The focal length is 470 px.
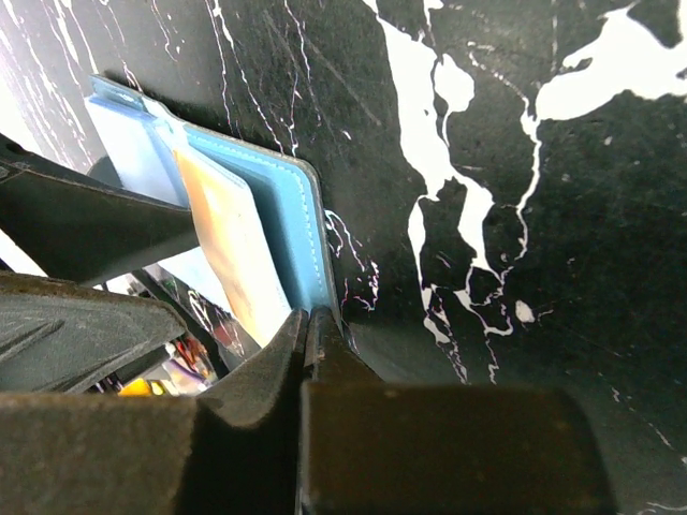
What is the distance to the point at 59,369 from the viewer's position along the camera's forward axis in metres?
0.146

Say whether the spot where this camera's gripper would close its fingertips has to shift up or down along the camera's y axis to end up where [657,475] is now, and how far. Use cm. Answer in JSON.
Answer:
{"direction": "down", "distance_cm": 2.0}

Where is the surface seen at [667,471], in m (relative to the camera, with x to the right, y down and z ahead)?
(0.056, 0.037, 0.081)

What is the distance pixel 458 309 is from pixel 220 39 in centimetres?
9.0

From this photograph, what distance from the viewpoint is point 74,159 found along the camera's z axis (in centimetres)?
37.8

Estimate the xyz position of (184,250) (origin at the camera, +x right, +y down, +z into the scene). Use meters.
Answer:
(-0.069, -0.003, 0.198)

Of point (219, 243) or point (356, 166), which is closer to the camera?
point (356, 166)

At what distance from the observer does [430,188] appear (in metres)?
0.090

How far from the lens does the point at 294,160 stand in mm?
120

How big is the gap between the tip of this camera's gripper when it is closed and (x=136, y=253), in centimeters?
9.2

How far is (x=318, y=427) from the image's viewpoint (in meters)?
0.031

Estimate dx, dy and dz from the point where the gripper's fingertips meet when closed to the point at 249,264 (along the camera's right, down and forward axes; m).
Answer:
(-0.021, -0.017, 0.009)

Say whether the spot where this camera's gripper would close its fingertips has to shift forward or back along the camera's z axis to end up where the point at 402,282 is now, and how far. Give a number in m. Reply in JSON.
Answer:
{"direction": "back", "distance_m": 0.035}

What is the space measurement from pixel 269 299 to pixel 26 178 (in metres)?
0.109

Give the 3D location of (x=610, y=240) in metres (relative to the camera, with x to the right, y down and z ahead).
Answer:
(0.039, -0.002, 0.068)

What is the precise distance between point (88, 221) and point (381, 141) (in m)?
0.145

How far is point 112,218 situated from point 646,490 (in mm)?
191

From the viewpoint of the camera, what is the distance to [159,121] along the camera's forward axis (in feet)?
0.549

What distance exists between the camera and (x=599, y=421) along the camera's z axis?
0.286 feet

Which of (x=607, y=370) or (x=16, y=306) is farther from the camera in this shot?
(x=16, y=306)

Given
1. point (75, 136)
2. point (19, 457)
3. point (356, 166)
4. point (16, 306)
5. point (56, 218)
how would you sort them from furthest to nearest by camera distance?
1. point (75, 136)
2. point (56, 218)
3. point (16, 306)
4. point (356, 166)
5. point (19, 457)

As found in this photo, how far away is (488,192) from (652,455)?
5.5 centimetres

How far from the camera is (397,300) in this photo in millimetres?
119

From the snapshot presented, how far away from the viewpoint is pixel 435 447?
0.031 meters

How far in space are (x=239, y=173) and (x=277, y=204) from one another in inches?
0.70

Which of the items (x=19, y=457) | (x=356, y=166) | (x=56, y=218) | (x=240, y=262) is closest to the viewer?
(x=19, y=457)

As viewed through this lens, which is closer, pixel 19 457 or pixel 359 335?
pixel 19 457
